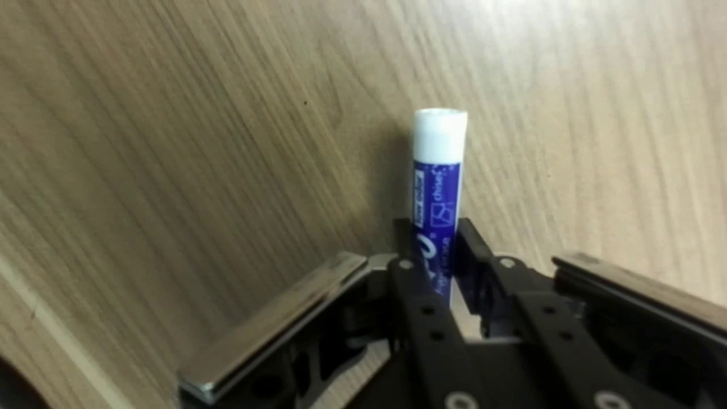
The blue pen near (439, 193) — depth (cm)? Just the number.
15
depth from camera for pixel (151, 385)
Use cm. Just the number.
22
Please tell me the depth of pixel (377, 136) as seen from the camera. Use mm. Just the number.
181
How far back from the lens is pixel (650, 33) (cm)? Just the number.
17
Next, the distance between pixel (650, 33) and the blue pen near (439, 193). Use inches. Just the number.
4
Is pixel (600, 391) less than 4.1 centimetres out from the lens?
nope
